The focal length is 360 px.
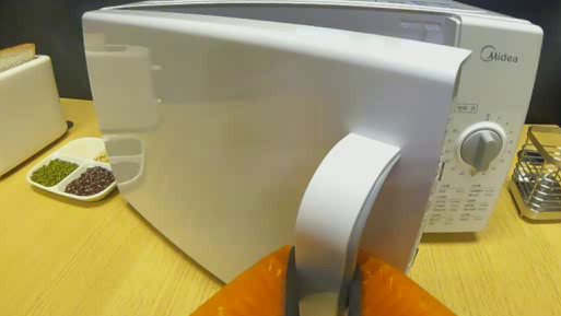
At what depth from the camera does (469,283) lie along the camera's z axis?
0.276 m

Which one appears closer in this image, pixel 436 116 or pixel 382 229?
pixel 436 116

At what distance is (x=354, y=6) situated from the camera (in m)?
0.227

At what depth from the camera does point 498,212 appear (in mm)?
357

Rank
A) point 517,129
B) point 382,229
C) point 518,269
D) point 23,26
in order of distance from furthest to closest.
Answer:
point 23,26, point 518,269, point 517,129, point 382,229

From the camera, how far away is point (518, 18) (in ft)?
1.562

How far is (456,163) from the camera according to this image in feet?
0.907

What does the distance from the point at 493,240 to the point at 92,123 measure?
699mm

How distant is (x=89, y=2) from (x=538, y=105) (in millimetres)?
977

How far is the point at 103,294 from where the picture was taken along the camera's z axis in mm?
284

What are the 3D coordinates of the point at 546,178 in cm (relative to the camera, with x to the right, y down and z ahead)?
(29.0, 3.8, 31.8)

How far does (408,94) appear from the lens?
0.102m

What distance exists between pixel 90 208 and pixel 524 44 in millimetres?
490

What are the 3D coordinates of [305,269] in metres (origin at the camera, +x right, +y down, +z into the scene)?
(0.008, 0.046, 0.123)

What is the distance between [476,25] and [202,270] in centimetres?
32.6

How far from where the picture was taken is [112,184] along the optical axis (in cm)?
43.2

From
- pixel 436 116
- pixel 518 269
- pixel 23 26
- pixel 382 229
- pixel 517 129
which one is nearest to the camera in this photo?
pixel 436 116

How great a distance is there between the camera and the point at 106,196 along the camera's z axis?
0.425 meters

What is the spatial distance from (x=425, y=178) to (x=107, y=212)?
0.388 m

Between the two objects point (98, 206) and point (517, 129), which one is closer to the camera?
point (517, 129)

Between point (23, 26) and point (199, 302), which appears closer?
point (199, 302)

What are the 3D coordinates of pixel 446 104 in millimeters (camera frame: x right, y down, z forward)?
(49, -17, 98)

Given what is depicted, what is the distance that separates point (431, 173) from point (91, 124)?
26.87 inches
